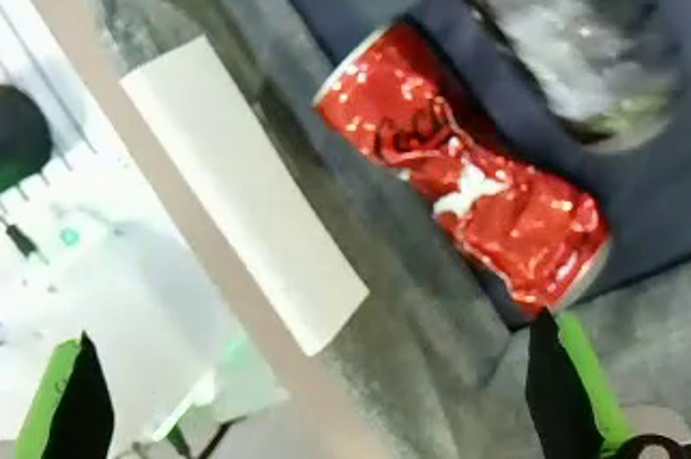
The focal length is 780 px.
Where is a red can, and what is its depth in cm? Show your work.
Pixel: (391, 97)
Opposite edges: (350, 56), (588, 283)
Span in pixels = sqrt((588 - 350)^2 + (283 - 56)^2) = 329 px
Real span: about 12.9 cm
Depth = focal length * real span / span in pixels = 780 * 12.9 / 329 = 30.6 cm
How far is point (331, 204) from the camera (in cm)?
33.9
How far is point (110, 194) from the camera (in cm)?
53.7
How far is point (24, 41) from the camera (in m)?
0.509
